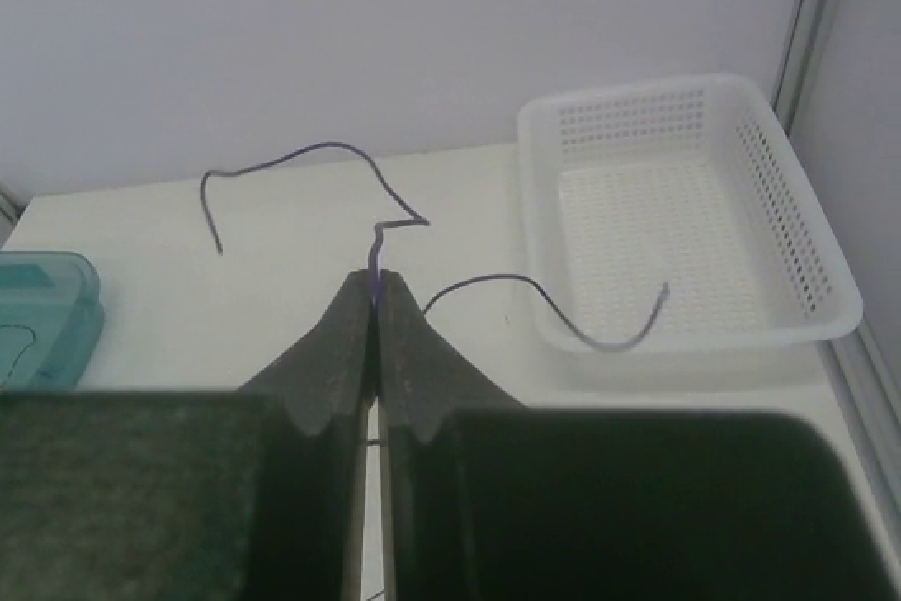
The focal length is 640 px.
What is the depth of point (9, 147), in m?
1.041
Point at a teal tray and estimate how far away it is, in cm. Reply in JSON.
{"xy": [15, 316], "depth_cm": 93.1}
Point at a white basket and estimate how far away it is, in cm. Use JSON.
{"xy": [672, 180], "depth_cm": 77.9}
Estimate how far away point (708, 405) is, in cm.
61.4
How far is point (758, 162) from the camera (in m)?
0.692
